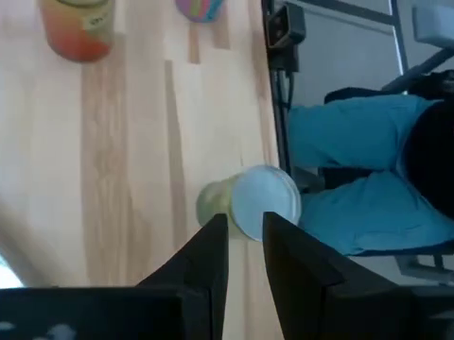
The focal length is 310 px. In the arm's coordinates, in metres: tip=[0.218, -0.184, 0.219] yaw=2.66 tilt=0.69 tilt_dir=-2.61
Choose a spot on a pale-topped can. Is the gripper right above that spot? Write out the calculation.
Pale-topped can: pixel (256, 200)
Where the gripper would land: (138, 237)
Gap right in the picture ≈ 0.086 m
Gap up in the picture ≈ 0.030 m
Picture right, in the arm's axes = (cos(yaw), sin(yaw)) = (cos(2.66), sin(2.66)) = (-0.886, 0.463)
Picture up, in the arm's axes = (-sin(yaw), cos(yaw)) = (-0.463, -0.886)
Move = gap right × picture right + gap up × picture up = 0.086 × (-0.886, 0.463) + 0.030 × (-0.463, -0.886) = (-0.090, 0.013) m
Goal = tip + move = (0.218, -0.184) + (-0.090, 0.013) = (0.128, -0.171) m
Distance to move = √((-0.090)² + 0.013²) = 0.091 m
Lined up (within 0.02 m)? 0.091 ≥ 0.02, so no
